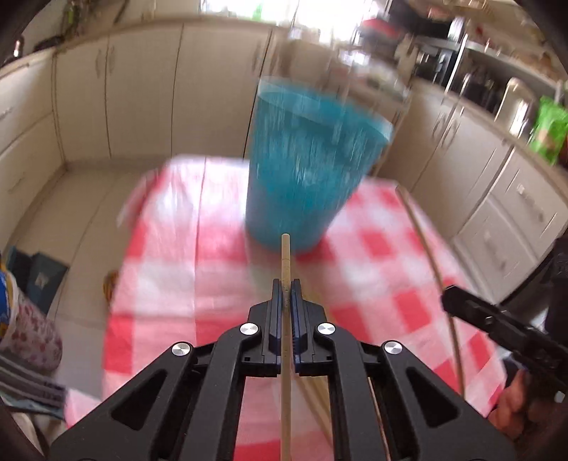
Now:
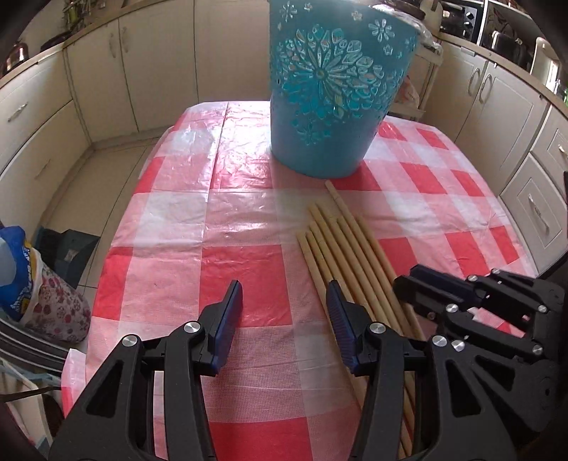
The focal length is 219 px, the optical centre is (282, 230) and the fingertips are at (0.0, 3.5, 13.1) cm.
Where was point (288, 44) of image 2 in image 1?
[273, 146]
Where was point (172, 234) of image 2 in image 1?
[167, 303]
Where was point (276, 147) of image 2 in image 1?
[250, 224]
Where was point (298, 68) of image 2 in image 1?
[279, 165]
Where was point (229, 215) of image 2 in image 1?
[214, 289]
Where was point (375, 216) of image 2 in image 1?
[331, 286]
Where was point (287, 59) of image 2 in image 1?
[270, 157]
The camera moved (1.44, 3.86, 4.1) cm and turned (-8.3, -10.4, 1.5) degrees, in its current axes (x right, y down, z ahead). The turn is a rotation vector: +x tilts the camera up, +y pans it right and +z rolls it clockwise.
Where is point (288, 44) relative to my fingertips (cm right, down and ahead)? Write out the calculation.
Same point in image 1: (273, 146)
Lens distortion: too large to triangulate
Estimated depth ≈ 11.3 cm
Right of the camera ≈ 0.4 cm
Down from the camera ≈ -13.1 cm
Offset = (right, down, depth) − fingertips = (0.4, -13.1, 11.3) − (0.0, 3.5, 13.1) = (0.4, -16.6, -1.8) cm
If I closed now, would that point be between the fingertips? no
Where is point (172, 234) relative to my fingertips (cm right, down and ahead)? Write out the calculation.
Same point in image 1: (167, 303)
Lens distortion: too large to triangulate
Estimated depth ≈ 14.7 cm
Right of the camera ≈ -8.1 cm
Down from the camera ≈ 0.3 cm
Offset = (right, down, depth) − fingertips = (-8.1, 0.3, 14.7) − (0.0, 3.5, 13.1) = (-8.1, -3.2, 1.6) cm
If I closed now, would that point be between the fingertips? no
